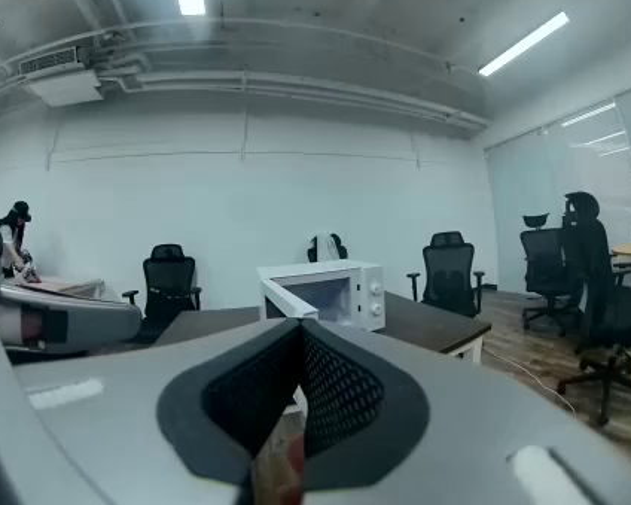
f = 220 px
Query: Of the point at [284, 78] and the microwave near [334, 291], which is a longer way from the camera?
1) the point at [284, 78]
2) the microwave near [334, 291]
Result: 1)
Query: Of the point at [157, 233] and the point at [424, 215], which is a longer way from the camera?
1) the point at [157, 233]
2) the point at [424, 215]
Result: 2)
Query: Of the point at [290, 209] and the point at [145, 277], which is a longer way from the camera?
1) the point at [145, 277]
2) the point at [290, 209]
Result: 2)
